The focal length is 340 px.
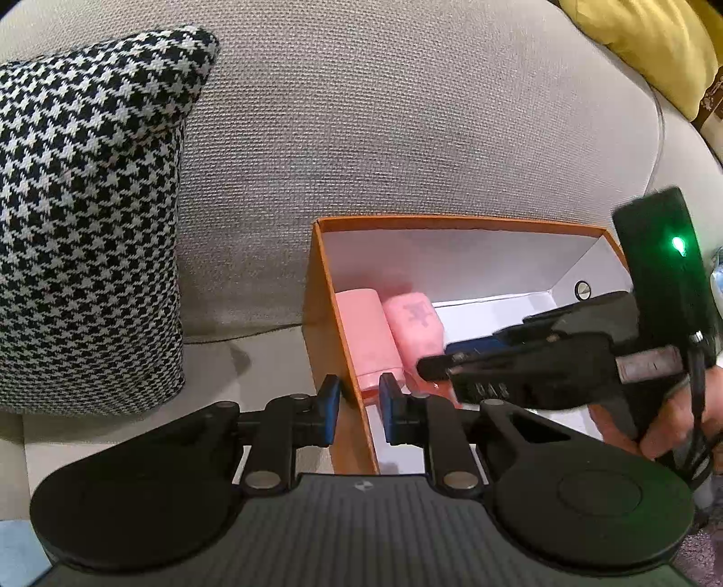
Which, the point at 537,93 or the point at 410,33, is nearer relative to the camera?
the point at 410,33

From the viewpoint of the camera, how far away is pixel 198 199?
0.169m

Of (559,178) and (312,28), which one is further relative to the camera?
(559,178)

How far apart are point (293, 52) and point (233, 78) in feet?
0.108

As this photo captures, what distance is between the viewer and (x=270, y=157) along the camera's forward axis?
171 millimetres

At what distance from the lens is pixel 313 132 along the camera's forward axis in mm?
169

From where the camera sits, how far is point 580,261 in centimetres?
29.2

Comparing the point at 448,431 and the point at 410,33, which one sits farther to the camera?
the point at 410,33

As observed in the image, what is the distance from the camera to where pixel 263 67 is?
135 millimetres

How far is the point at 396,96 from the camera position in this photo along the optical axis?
6.57 inches

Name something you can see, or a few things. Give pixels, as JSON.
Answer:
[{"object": "black-and-white houndstooth cushion", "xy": [91, 203]}, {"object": "yellow cushion", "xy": [654, 40]}, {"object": "orange box", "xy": [452, 221]}]

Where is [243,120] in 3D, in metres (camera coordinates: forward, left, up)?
(0.152, 0.061, 0.097)

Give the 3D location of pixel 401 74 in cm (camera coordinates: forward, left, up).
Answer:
(15.8, -2.3, 13.0)

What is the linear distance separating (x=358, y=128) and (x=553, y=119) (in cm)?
15.9

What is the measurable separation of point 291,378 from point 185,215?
125 millimetres

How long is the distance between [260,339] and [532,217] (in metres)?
0.239

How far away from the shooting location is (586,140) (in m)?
0.222

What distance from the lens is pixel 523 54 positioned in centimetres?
16.2
